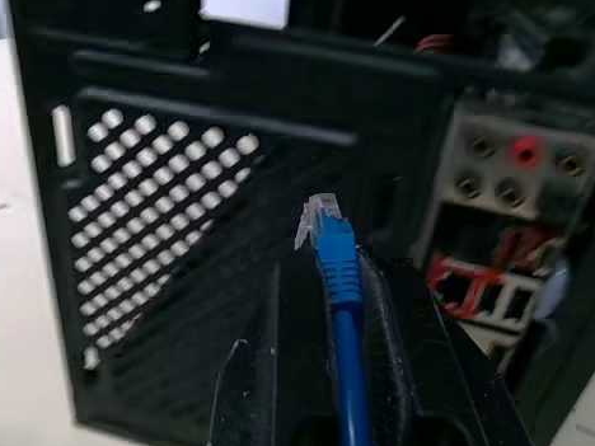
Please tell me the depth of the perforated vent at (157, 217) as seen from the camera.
16.4 cm
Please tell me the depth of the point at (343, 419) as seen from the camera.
6.9 cm
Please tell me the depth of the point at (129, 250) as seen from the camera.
17.3 cm
